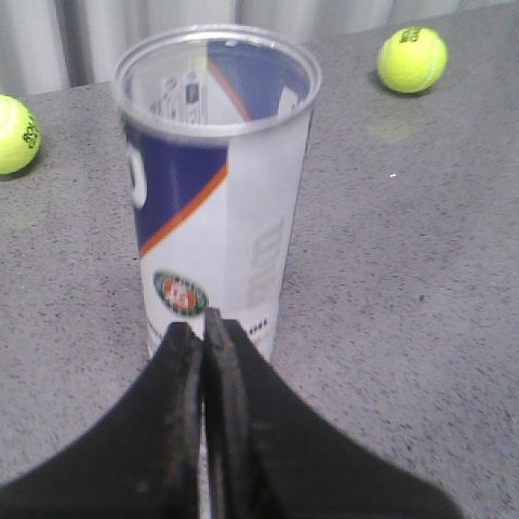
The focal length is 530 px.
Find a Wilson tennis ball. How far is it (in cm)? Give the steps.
Location: (412, 58)
Opposite edges: (413, 27), (413, 92)
Size in pixels = 92 - 27 = 65 px
Physical size: about 6.5 cm
Depth = focal length * physical size / size in pixels = 530 * 6.5 / 65 = 53.0 cm
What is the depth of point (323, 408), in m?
0.320
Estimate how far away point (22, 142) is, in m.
0.452
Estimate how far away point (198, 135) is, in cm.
17.6
